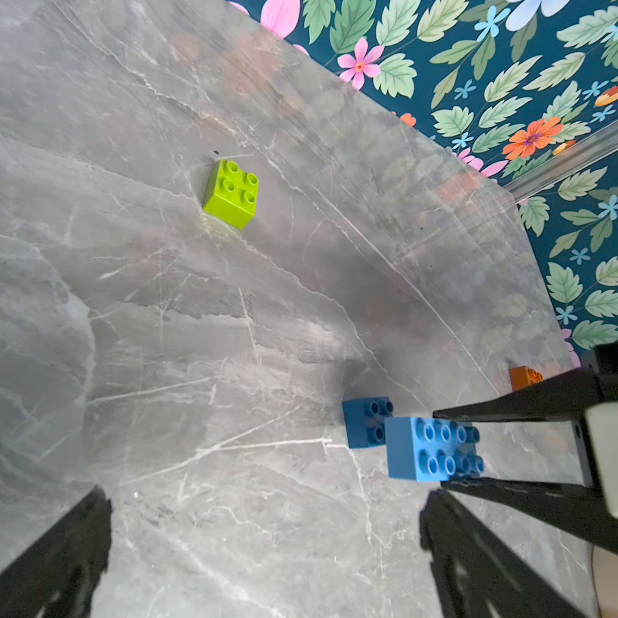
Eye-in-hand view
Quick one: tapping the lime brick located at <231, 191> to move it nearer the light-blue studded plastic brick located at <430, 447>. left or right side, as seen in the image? Left
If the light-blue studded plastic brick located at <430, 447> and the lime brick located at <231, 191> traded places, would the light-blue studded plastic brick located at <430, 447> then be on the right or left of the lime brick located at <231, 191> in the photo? Left
